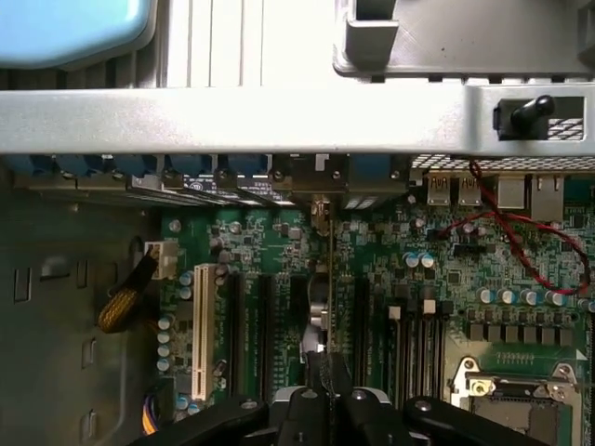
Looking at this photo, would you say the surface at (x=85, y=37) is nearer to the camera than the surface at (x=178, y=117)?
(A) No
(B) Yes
A
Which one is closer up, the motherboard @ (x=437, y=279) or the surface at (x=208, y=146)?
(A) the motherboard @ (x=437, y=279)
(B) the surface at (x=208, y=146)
B
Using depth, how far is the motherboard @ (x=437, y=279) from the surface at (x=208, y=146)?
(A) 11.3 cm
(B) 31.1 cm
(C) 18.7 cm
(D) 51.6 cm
C
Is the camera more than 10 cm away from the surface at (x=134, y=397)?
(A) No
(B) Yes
B
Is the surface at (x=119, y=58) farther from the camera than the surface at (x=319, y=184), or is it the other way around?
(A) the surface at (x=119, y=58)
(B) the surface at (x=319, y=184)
A
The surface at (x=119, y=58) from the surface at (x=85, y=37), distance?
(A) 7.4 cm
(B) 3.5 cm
B
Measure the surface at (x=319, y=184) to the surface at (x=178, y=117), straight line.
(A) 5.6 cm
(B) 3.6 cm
A
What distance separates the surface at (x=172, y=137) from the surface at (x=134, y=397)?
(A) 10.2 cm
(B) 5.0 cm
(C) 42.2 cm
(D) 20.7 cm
D
